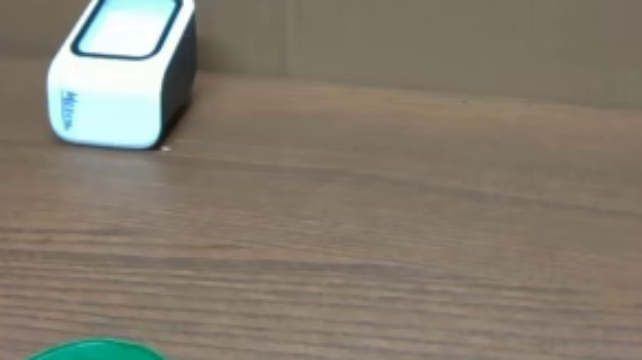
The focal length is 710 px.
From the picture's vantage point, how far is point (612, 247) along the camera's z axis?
0.433 m

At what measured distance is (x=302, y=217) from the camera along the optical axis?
18.05 inches

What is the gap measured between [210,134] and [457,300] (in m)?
0.249

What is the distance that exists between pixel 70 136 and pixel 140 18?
10.5 centimetres

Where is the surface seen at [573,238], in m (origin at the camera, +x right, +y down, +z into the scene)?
(0.155, 0.035, 0.441)

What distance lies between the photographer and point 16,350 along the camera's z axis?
1.162 feet

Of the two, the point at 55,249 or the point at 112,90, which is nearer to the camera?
the point at 55,249

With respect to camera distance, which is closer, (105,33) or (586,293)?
(586,293)

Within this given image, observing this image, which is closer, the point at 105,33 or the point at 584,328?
the point at 584,328

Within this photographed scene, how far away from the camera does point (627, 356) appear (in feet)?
1.170

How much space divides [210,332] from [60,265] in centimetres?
10.7

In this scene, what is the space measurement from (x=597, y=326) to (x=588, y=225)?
0.312 ft

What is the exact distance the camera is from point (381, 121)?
577 millimetres

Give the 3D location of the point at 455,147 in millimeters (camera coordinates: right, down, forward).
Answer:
(102, -26, 541)

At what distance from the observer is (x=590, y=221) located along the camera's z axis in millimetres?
458

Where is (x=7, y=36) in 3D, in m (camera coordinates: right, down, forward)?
(-0.316, -0.146, 0.699)

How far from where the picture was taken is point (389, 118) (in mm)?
581

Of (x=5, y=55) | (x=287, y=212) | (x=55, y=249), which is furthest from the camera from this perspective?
(x=5, y=55)

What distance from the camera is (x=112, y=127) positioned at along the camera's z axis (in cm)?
51.9

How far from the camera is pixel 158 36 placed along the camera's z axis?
1.740ft

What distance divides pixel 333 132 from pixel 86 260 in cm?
22.2

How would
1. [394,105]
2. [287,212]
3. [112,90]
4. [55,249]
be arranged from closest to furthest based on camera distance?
[55,249], [287,212], [112,90], [394,105]

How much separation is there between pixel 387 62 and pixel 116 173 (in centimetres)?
26.0
